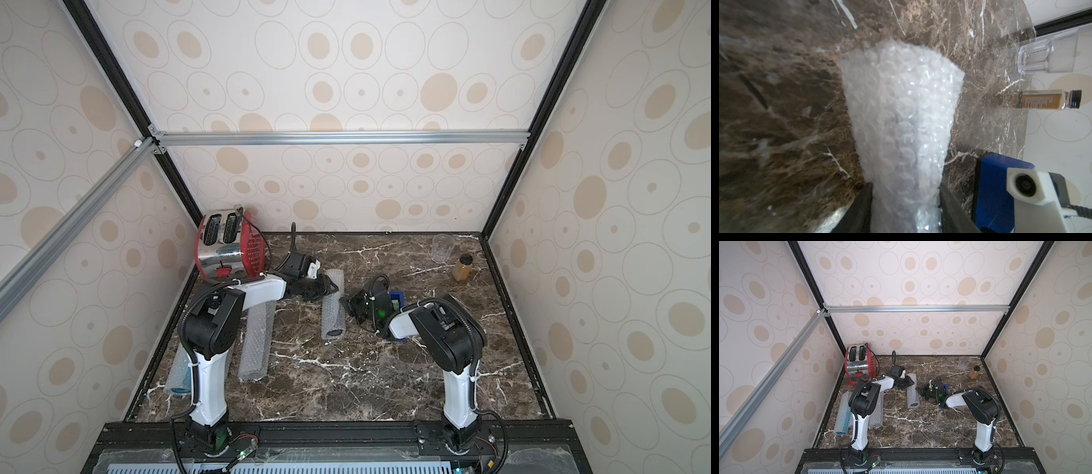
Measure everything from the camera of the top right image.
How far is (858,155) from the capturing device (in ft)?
0.315

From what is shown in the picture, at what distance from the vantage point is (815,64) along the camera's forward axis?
0.075 meters

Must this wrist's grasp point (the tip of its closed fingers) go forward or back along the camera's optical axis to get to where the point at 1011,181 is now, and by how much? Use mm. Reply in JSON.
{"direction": "forward", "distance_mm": 60}

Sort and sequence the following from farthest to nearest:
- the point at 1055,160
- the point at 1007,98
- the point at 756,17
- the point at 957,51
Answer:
the point at 1055,160
the point at 1007,98
the point at 957,51
the point at 756,17

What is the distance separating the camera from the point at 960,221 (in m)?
0.062

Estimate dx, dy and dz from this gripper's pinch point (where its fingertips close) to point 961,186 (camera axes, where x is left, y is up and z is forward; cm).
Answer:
(-8.9, -5.1, 10.6)

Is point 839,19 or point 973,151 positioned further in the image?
point 973,151

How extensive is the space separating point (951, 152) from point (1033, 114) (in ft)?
1.839

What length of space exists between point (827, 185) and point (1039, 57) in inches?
18.49

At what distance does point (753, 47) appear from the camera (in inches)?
2.37

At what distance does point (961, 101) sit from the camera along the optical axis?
179 mm

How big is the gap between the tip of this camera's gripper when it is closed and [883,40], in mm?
106

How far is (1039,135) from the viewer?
0.501 m

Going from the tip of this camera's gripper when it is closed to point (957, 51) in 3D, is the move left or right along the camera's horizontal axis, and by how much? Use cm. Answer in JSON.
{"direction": "right", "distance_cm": 6.8}

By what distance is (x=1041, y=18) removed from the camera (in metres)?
0.438

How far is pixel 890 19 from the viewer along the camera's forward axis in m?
0.102

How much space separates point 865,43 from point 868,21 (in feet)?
0.050

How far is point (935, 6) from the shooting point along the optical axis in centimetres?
13.2

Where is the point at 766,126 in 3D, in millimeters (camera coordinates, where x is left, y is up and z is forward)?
(69, -4, 65)

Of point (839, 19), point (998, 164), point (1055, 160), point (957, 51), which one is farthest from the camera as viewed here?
point (1055, 160)

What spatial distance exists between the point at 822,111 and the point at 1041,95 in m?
0.495

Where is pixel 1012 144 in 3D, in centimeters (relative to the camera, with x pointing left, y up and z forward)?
(-31.2, -7.6, 37.4)

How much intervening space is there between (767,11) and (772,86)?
0.109ft

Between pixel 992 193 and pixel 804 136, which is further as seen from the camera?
pixel 992 193

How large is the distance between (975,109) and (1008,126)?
0.662 ft

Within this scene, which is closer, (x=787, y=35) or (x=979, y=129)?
(x=787, y=35)

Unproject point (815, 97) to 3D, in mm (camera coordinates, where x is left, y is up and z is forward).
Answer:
(52, 10, 77)
